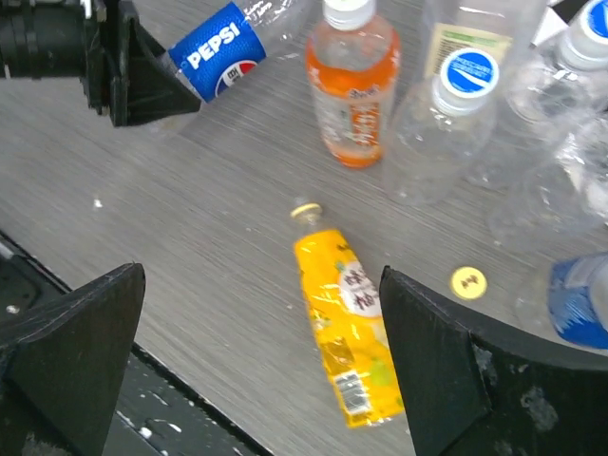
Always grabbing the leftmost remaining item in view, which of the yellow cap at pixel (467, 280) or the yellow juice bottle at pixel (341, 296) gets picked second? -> the yellow cap
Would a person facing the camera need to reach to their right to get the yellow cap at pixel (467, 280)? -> no
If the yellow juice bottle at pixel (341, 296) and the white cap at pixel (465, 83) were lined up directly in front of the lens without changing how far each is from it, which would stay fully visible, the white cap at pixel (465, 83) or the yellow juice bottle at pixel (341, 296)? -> the white cap
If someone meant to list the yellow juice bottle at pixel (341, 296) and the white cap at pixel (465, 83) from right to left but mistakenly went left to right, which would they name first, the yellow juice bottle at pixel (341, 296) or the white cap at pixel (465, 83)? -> the yellow juice bottle
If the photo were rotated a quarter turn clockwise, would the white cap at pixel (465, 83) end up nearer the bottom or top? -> bottom
